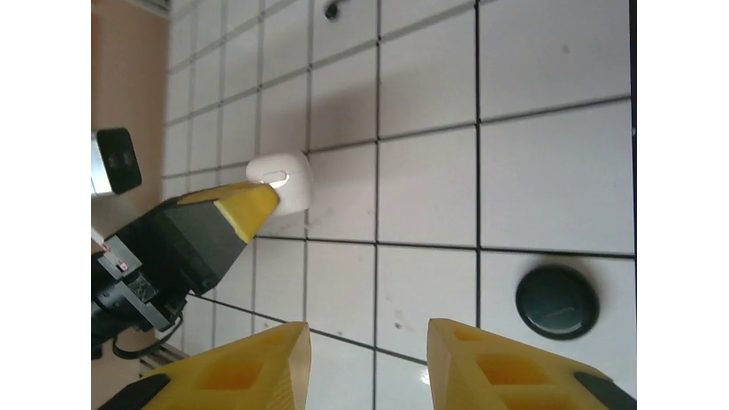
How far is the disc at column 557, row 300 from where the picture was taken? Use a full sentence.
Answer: The distance from the camera to the disc at column 557, row 300 is 8.8 inches.
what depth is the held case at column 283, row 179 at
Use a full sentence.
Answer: The distance between the lens and the held case at column 283, row 179 is 9.2 inches.
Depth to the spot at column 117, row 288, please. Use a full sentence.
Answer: The image puts the spot at column 117, row 288 at a depth of 8.1 inches.
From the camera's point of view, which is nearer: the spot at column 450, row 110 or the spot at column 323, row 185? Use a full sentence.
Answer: Between the spot at column 450, row 110 and the spot at column 323, row 185, the one more in the foreground is the spot at column 450, row 110.
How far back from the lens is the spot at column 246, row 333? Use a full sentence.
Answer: Seen from the camera, the spot at column 246, row 333 lies at a depth of 18.2 inches.
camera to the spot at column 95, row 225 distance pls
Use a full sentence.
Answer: The spot at column 95, row 225 appears at a camera distance of 8.3 inches.
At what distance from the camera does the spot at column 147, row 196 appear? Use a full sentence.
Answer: From where the picture was taken, the spot at column 147, row 196 is about 27.3 inches away.
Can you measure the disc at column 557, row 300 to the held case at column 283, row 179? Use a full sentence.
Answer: The actual distance between the disc at column 557, row 300 and the held case at column 283, row 179 is close to 7.7 inches.
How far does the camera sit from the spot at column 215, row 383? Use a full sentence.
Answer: From the lens, the spot at column 215, row 383 is about 2.7 inches away.
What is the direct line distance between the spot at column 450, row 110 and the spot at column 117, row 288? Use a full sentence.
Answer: The distance of the spot at column 450, row 110 from the spot at column 117, row 288 is about 10.7 inches.
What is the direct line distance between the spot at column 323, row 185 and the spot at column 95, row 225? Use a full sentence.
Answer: The distance separating the spot at column 323, row 185 and the spot at column 95, row 225 is roughly 8.5 inches.
